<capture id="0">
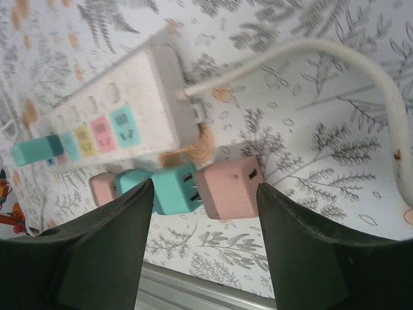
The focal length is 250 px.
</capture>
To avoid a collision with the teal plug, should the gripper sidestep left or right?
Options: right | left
right
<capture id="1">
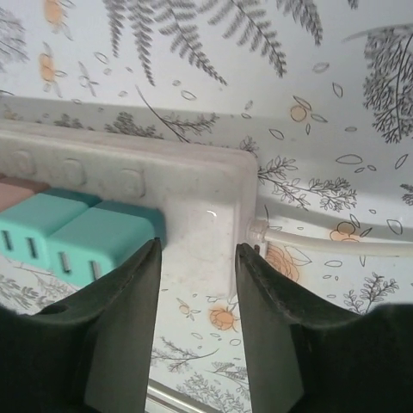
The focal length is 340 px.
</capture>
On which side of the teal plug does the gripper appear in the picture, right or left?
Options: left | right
right
